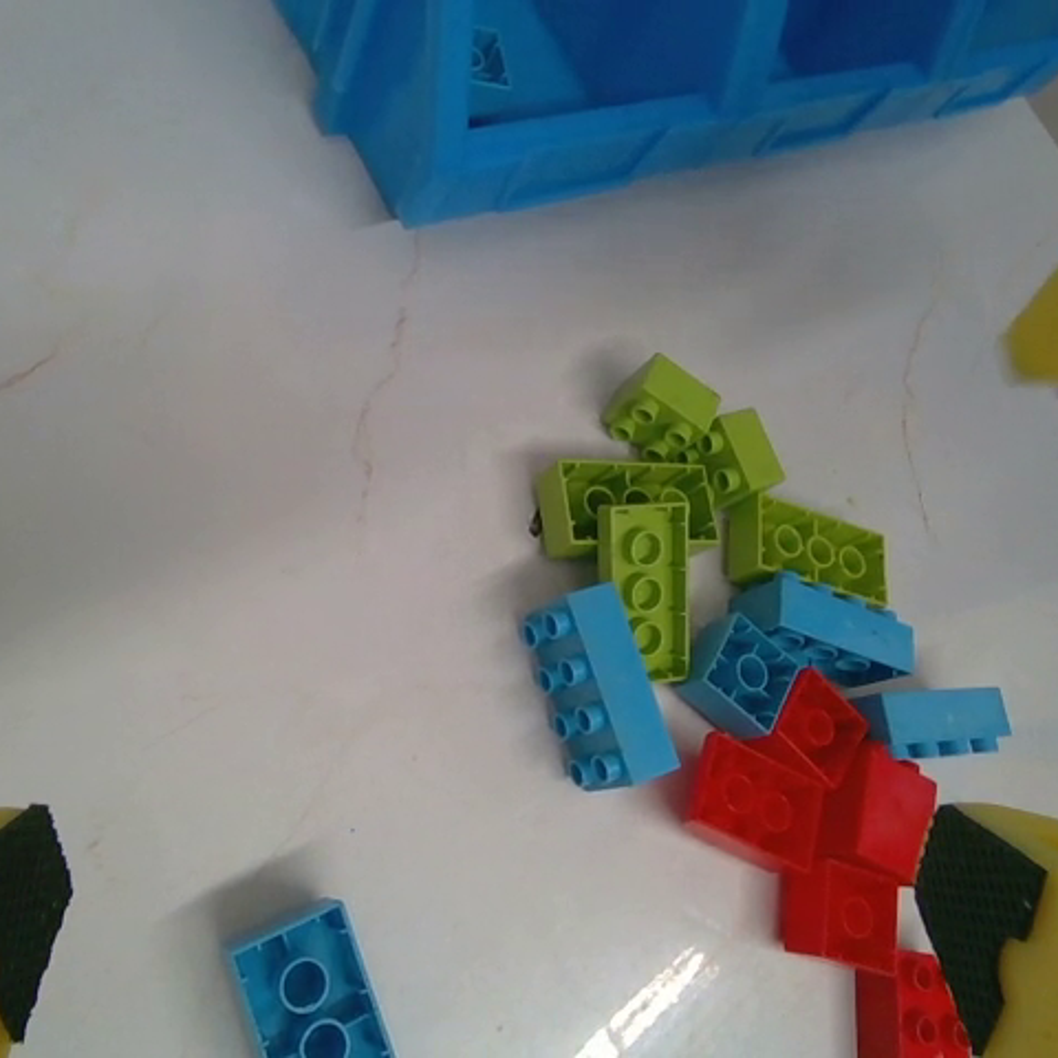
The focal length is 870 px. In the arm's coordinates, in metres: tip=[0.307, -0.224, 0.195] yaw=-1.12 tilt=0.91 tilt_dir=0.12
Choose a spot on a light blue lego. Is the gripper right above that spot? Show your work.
Light blue lego: pixel (300, 975)
Where the gripper would land: (247, 875)
Offset right in the image ≈ 0.013 m
Offset up in the image ≈ -0.025 m
Image right, in the arm's axes = (cos(yaw), sin(yaw)) = (cos(-1.12), sin(-1.12)) = (0.436, -0.900)
Image up, in the arm's axes = (-sin(yaw), cos(yaw)) = (0.900, 0.436)
Move = offset right × image right + offset up × image up = 0.013 × (0.436, -0.900) + (-0.025) × (0.900, 0.436) = (-0.017, -0.023) m
New position = tip + move = (0.307, -0.224) + (-0.017, -0.023) = (0.290, -0.247) m
Distance to move = √((-0.017)² + (-0.023)²) = 0.029 m
Lined up (within 0.02 m)? 0.029 ≥ 0.02, so no
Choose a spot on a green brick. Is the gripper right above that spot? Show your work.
Green brick: pixel (774, 534)
Where the gripper would land: (247, 875)
Offset right in the image ≈ 0.184 m
Offset up in the image ≈ 0.122 m
Image right, in the arm's axes = (cos(yaw), sin(yaw)) = (cos(-1.12), sin(-1.12)) = (0.436, -0.900)
Image up, in the arm's axes = (-sin(yaw), cos(yaw)) = (0.900, 0.436)
Move = offset right × image right + offset up × image up = 0.184 × (0.436, -0.900) + 0.122 × (0.900, 0.436) = (0.190, -0.112) m
New position = tip + move = (0.307, -0.224) + (0.190, -0.112) = (0.497, -0.336) m
Distance to move = √(0.190² + (-0.112)²) = 0.221 m
Lined up (within 0.02 m)? 0.221 ≥ 0.02, so no
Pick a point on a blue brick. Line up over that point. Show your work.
Blue brick: pixel (605, 715)
Where the gripper would land: (247, 875)
Offset right in the image ≈ 0.102 m
Offset up in the image ≈ 0.047 m
Image right, in the arm's axes = (cos(yaw), sin(yaw)) = (cos(-1.12), sin(-1.12)) = (0.436, -0.900)
Image up, in the arm's axes = (-sin(yaw), cos(yaw)) = (0.900, 0.436)
Move = offset right × image right + offset up × image up = 0.102 × (0.436, -0.900) + 0.047 × (0.900, 0.436) = (0.087, -0.071) m
New position = tip + move = (0.307, -0.224) + (0.087, -0.071) = (0.394, -0.295) m
Distance to move = √(0.087² + (-0.071)²) = 0.112 m
Lined up already (within 0.02 m)? 0.112 ≥ 0.02, so no
